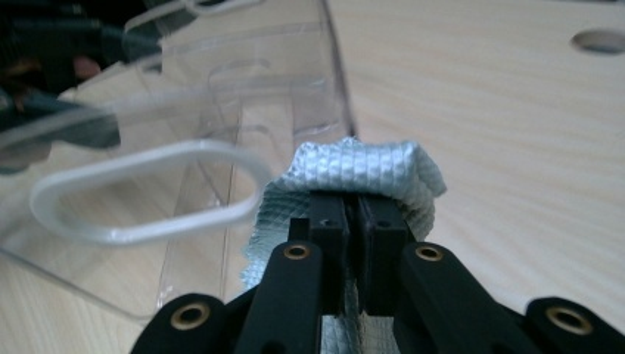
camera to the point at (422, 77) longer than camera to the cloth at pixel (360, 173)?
Yes

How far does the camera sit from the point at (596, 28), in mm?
About 319 mm

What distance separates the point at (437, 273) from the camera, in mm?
About 61 mm

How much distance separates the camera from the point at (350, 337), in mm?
About 78 mm

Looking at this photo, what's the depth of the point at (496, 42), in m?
About 0.337 m

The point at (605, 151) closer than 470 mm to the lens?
Yes

